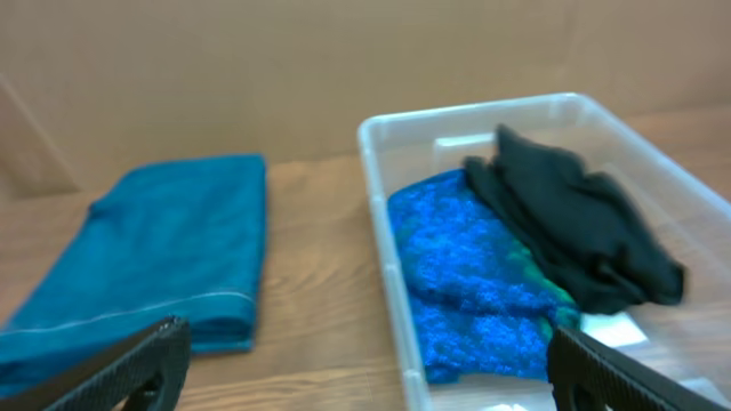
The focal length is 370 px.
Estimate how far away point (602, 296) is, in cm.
32.5
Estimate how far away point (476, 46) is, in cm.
55.4
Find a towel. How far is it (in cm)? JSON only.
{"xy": [491, 308], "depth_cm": 32.0}
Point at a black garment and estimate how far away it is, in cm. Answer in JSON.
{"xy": [564, 207], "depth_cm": 35.6}
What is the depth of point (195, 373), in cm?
35.9
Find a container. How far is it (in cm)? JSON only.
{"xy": [417, 143], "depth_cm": 45.3}
